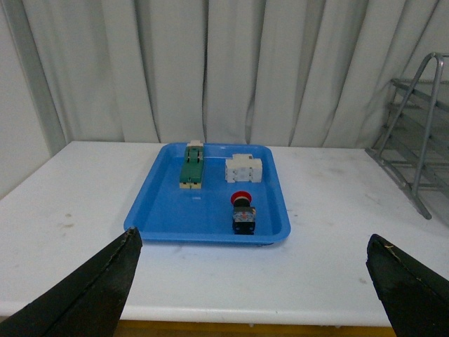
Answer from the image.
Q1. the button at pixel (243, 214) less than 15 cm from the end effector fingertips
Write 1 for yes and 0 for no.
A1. 0

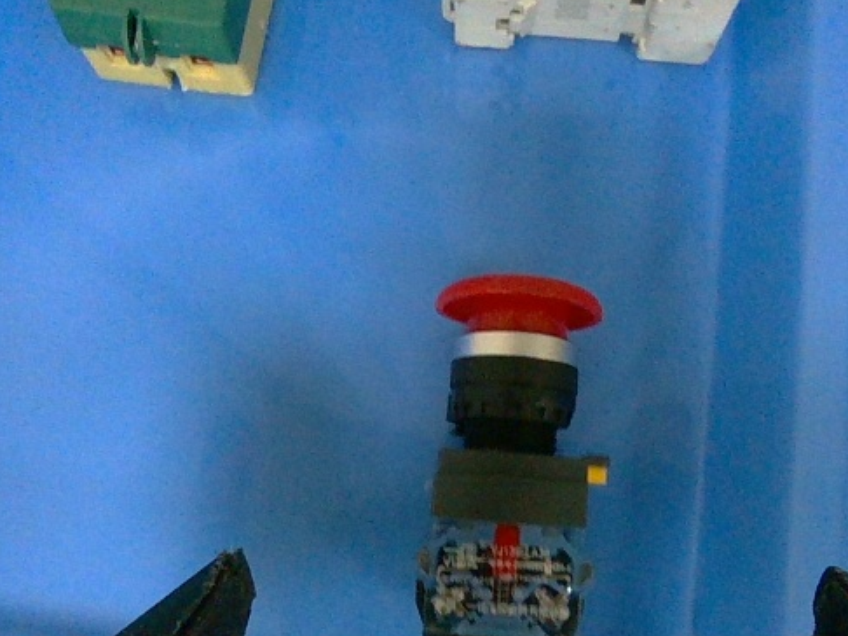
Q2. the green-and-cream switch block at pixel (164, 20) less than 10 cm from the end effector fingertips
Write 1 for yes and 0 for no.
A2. 0

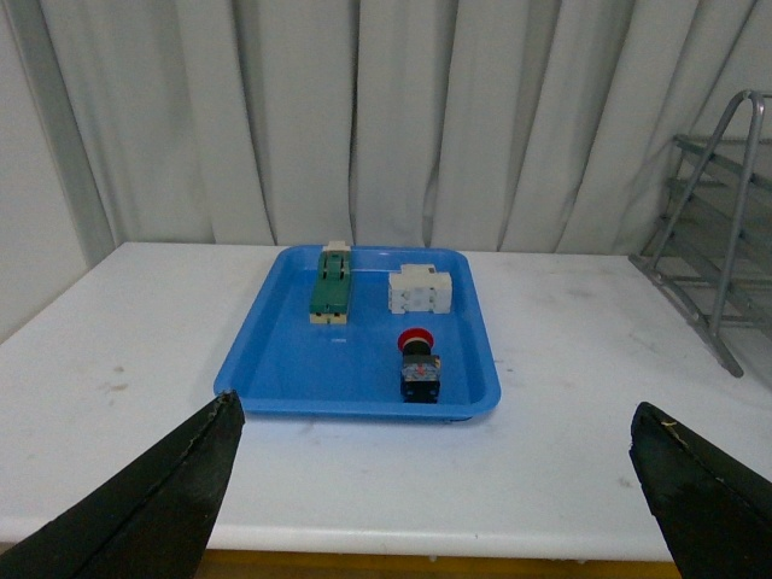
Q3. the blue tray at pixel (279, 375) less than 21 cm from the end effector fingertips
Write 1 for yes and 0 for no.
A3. 0

